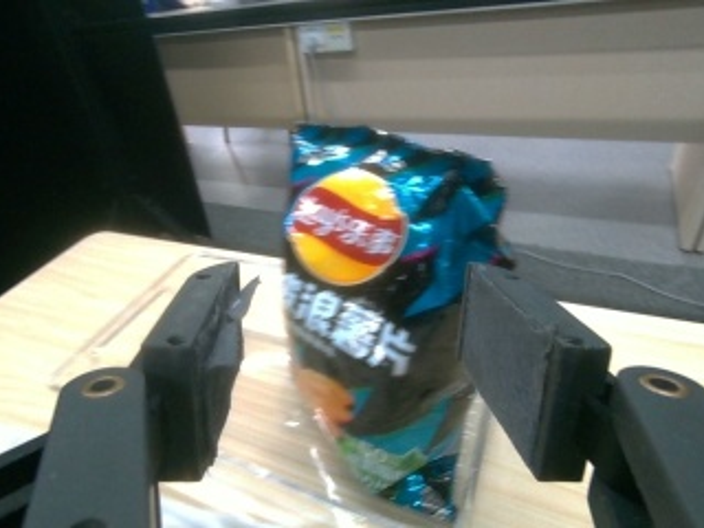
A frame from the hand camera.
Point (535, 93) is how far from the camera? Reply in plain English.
Roughly 1341 mm from the viewpoint.
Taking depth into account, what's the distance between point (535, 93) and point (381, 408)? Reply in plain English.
Around 1317 mm, point to point.
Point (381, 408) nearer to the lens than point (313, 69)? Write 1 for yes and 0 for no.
1
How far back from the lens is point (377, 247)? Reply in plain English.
225 mm from the camera.
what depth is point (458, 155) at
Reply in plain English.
It's roughly 201 mm from the lens.
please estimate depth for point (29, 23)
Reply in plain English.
I'd estimate 1136 mm.
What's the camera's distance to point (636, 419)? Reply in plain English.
It's about 64 mm away.
